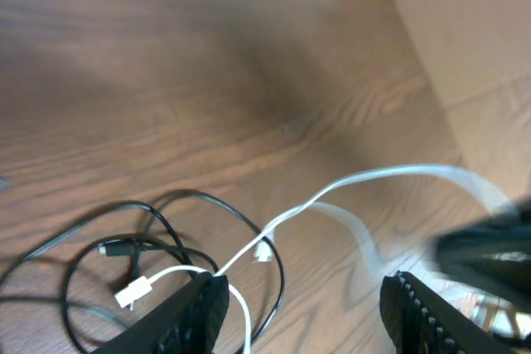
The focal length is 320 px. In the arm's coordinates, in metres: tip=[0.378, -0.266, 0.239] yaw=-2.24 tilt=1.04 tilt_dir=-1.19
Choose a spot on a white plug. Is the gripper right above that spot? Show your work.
White plug: at (139, 288)
Going straight down, the gripper lands at: (117, 298)
Offset right in the image ≈ 0.015 m
Offset up in the image ≈ 0.009 m
Image right, in the arm's axes = (cos(yaw), sin(yaw)) = (cos(-2.24), sin(-2.24)) = (-0.620, -0.784)
Image up, in the arm's axes = (-sin(yaw), cos(yaw)) = (0.784, -0.620)
Move = offset right × image right + offset up × image up = 0.015 × (-0.620, -0.784) + 0.009 × (0.784, -0.620) = (-0.002, -0.017) m
Target = tip + move = (0.378, -0.266) + (-0.002, -0.017) = (0.376, -0.283) m
Distance to move = √((-0.002)² + (-0.017)²) = 0.017 m
Lined up (within 0.02 m)? 0.017 < 0.02, so yes
